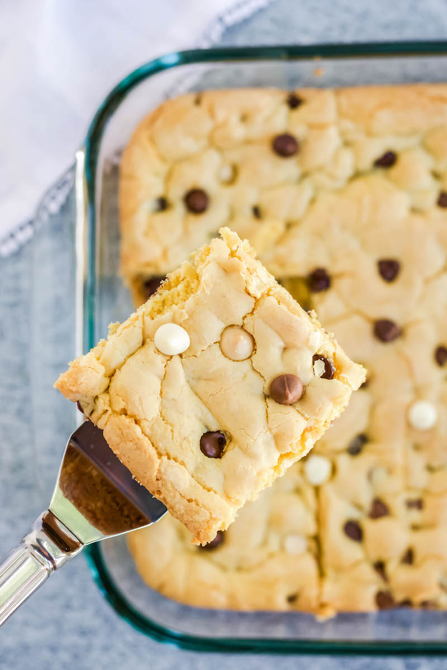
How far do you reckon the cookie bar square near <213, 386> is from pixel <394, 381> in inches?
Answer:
Approximately 4.1 in
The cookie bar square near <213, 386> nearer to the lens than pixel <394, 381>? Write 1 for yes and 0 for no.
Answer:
1
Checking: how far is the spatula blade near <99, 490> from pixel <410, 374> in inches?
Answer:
Approximately 5.3 in
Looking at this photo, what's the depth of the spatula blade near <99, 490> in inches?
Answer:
Approximately 12.4 in
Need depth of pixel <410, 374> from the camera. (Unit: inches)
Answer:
Approximately 14.9 in
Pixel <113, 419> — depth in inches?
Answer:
Approximately 11.8 in
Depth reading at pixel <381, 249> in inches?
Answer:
Approximately 14.9 in
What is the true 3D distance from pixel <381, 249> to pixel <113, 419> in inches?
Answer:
Approximately 5.4 in
